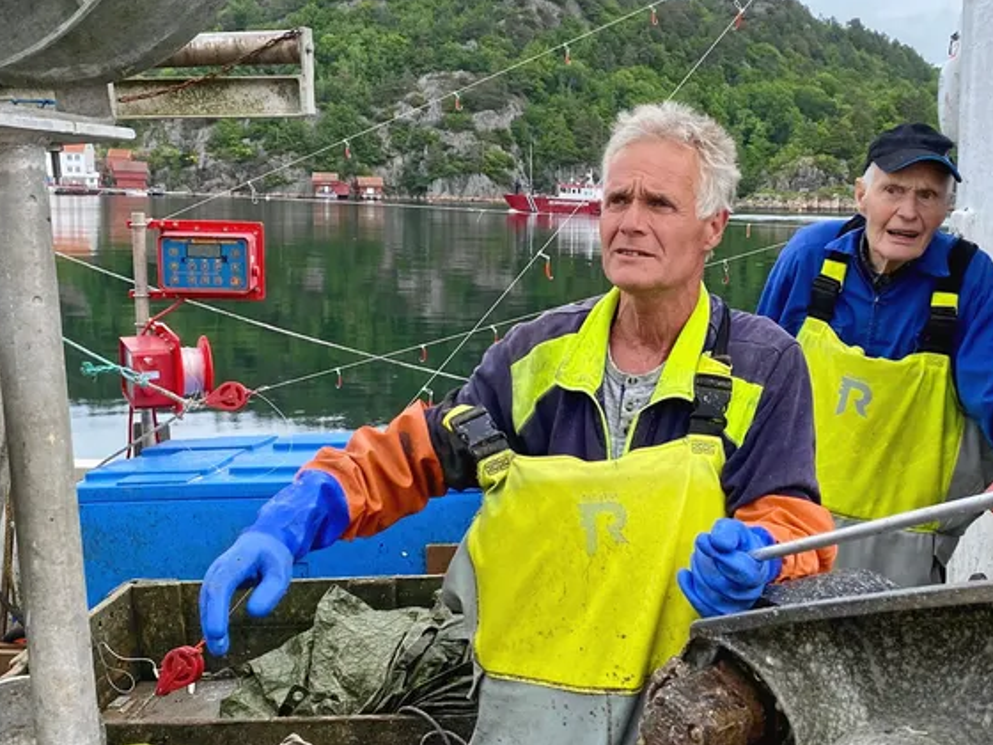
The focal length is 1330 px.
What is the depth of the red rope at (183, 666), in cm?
507.4
